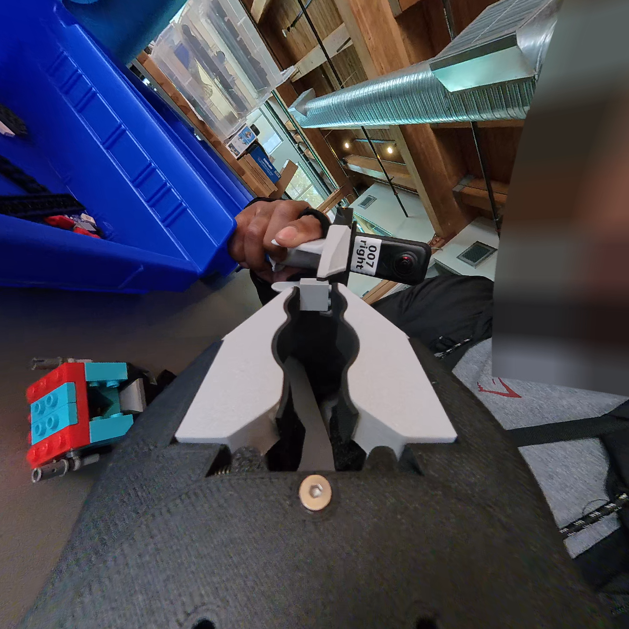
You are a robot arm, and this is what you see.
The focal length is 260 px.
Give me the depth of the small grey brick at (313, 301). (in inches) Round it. Approx. 6in
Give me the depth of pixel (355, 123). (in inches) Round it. Approx. 140in
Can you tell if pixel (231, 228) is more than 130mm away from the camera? Yes
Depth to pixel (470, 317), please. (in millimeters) Approx. 379mm
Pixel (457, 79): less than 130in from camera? Yes
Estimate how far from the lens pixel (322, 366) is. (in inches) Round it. Approx. 18in
